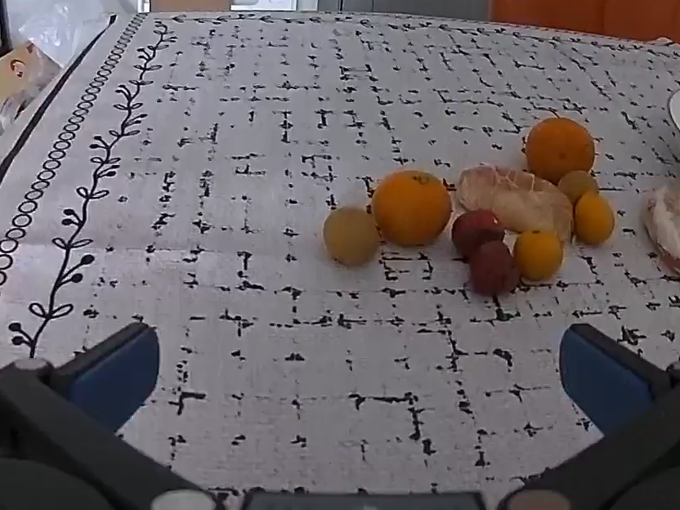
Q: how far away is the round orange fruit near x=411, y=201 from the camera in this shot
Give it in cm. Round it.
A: 29
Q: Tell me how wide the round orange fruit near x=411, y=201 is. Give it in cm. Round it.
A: 4
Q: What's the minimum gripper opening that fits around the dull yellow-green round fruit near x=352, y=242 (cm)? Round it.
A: 3
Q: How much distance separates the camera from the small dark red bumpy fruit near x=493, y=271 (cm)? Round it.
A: 27
